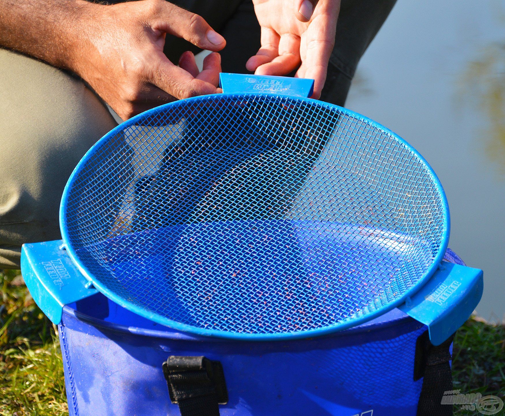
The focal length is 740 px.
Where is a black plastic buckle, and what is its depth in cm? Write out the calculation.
Location: (194, 378)
Edges: (163, 371), (225, 385)
Apparent size = √((225 − 163)² + (385 − 371)²) = 64 px
True size ≈ 4.8 cm
Distance = focal length × true size ÷ apparent size = 740 × 4.8 ÷ 64 = 55.5 cm
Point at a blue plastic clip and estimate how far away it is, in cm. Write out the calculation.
Location: (265, 84)
Edges: (219, 81), (313, 87)
Apparent size = √((313 − 219)² + (87 − 81)²) = 94 px
True size ≈ 8.5 cm
Distance = focal length × true size ÷ apparent size = 740 × 8.5 ÷ 94 = 66.9 cm
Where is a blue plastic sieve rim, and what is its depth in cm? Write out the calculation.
Location: (250, 335)
Edges: (59, 223), (447, 241)
Apparent size = √((447 − 59)² + (241 − 223)²) = 388 px
True size ≈ 28.5 cm
Distance = focal length × true size ÷ apparent size = 740 × 28.5 ÷ 388 = 54.4 cm
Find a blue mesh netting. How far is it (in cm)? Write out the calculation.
Location: (252, 216)
Edges: (64, 210), (443, 219)
Apparent size = √((443 − 64)² + (219 − 210)²) = 379 px
True size ≈ 34.8 cm
Distance = focal length × true size ÷ apparent size = 740 × 34.8 ÷ 379 = 67.9 cm
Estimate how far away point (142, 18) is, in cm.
68.4
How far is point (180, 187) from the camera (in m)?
0.707
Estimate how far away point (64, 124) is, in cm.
73.0
